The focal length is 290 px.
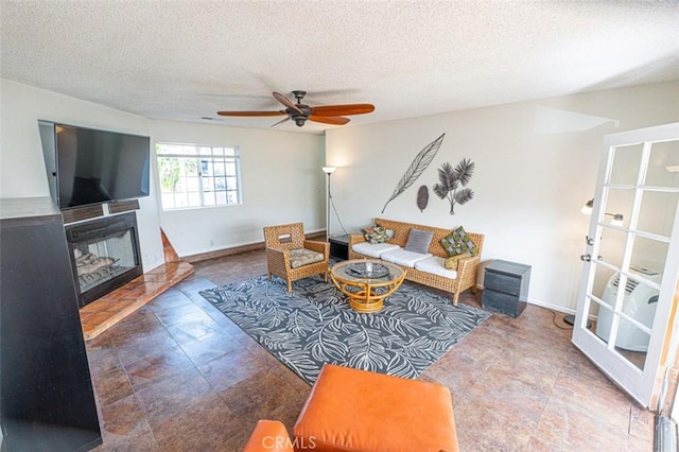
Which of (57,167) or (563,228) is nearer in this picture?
(57,167)

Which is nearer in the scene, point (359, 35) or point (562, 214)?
point (359, 35)

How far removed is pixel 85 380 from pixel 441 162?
4633 mm

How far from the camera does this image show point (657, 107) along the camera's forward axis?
287cm

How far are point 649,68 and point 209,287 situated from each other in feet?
17.7

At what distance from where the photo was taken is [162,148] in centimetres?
520

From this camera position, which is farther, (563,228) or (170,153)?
(170,153)

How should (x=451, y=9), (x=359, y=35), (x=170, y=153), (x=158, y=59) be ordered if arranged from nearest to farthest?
1. (x=451, y=9)
2. (x=359, y=35)
3. (x=158, y=59)
4. (x=170, y=153)

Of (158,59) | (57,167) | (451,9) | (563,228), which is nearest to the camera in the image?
(451,9)

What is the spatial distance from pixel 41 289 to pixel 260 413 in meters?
1.54

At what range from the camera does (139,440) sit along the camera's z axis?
1885mm

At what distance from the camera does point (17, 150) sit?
9.19ft

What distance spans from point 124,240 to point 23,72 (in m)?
2.40

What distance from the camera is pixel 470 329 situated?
3.21 m

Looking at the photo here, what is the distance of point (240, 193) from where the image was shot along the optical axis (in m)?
6.18

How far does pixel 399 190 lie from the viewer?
5.24m

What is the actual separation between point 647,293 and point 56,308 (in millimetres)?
4063

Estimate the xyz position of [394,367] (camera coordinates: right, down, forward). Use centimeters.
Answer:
(48, 124, 257)

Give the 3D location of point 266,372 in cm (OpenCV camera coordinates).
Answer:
(-62, 126, 251)

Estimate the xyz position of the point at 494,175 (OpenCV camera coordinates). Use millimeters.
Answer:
(2152, -698, 4059)

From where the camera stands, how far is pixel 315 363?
263 centimetres

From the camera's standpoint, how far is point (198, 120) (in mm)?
5066

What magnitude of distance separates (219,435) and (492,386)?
206 cm
